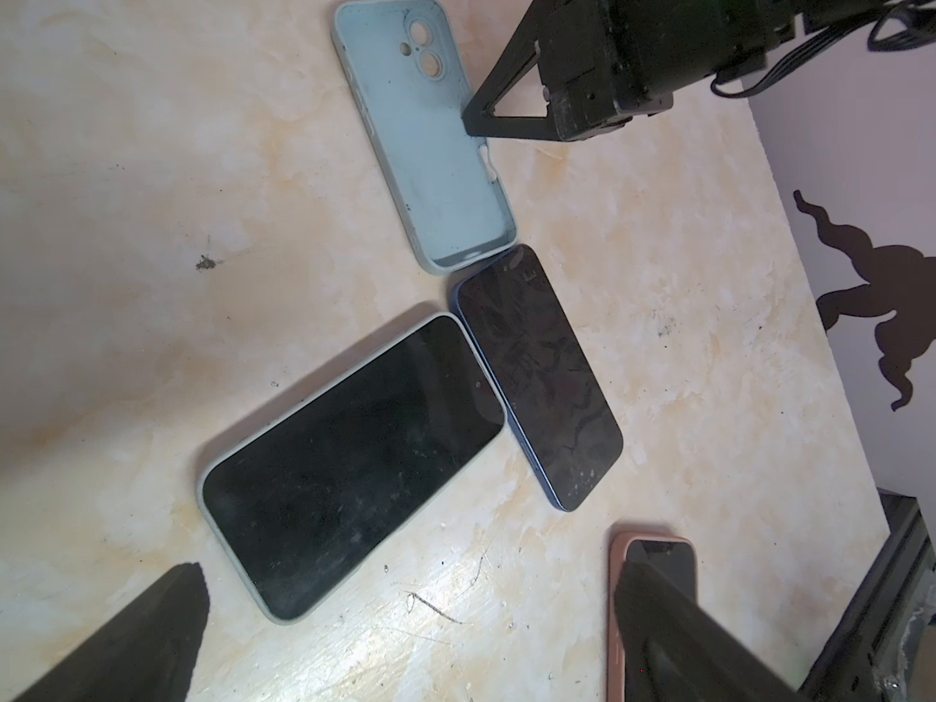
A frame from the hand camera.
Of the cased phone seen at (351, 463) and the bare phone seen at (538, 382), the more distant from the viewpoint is the bare phone.
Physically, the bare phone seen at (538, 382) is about 0.148m in length.
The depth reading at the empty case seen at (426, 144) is 0.261m.
